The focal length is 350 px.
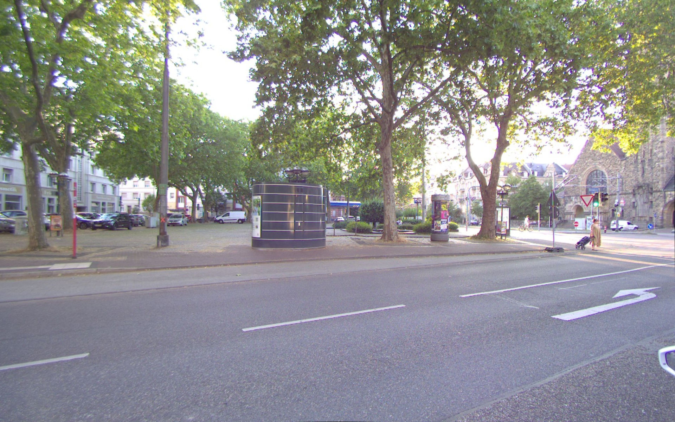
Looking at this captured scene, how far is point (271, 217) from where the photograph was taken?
47.4ft

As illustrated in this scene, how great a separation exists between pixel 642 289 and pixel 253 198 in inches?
499

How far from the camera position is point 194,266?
35.7 feet

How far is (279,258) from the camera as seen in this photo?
12.7 meters

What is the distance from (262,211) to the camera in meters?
14.4

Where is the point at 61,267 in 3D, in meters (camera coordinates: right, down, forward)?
(-7.63, 1.42, 9.49)

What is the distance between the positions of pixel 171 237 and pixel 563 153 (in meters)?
26.3

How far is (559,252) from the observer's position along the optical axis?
52.5ft

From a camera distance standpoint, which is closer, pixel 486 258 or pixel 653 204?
pixel 486 258

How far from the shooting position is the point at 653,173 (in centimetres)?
6115

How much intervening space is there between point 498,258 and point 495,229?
1267cm

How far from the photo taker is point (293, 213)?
14578 millimetres

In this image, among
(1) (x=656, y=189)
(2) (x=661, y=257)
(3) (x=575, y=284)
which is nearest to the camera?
(3) (x=575, y=284)

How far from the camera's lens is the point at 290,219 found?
1462 cm

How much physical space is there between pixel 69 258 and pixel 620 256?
19.9 metres

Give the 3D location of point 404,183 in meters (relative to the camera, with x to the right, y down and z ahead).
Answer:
(11.18, -4.99, 59.70)

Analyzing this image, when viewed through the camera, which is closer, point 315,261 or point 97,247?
point 315,261

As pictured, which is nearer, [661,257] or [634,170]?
[661,257]

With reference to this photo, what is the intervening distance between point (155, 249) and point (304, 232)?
585 cm

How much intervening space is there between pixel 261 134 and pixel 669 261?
19.9 m

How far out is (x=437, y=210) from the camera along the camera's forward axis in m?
21.3

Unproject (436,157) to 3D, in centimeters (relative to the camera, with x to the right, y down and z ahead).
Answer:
(891, -493, 3184)

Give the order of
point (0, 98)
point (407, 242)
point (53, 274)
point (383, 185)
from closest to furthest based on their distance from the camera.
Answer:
point (53, 274)
point (0, 98)
point (407, 242)
point (383, 185)
